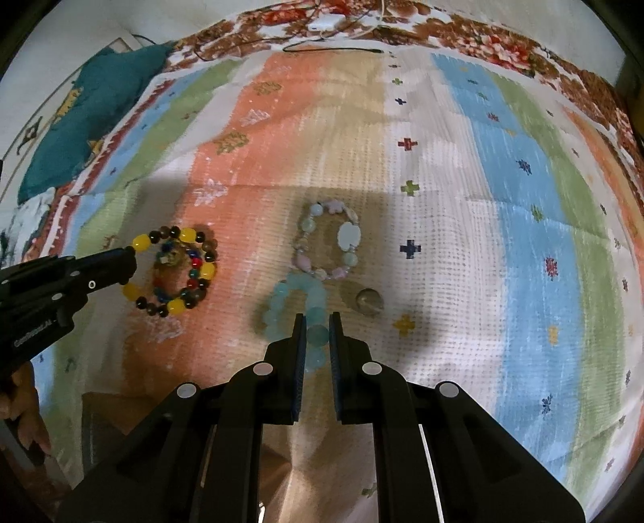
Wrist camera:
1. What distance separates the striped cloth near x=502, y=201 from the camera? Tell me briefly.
That's 178 millimeters.
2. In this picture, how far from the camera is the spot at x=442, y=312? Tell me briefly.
About 155 millimeters from the camera.
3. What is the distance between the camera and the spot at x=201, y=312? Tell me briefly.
About 177 millimeters from the camera.
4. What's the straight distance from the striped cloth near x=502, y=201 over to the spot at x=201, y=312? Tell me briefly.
Approximately 278 millimeters.
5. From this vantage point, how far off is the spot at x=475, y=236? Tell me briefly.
That's 171 millimeters.
